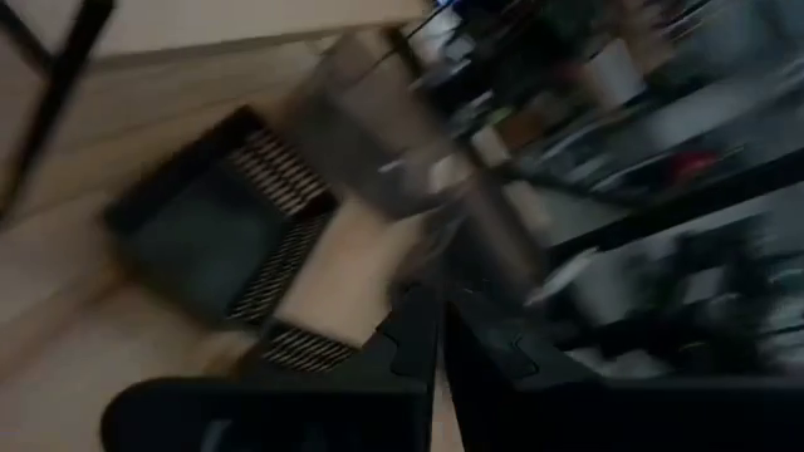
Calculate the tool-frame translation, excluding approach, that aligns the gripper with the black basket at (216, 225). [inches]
left: 6.2 inches, down: 2.0 inches
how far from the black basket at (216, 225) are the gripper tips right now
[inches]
10.3 inches
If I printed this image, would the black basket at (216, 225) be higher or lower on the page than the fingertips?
higher
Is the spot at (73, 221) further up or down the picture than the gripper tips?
up
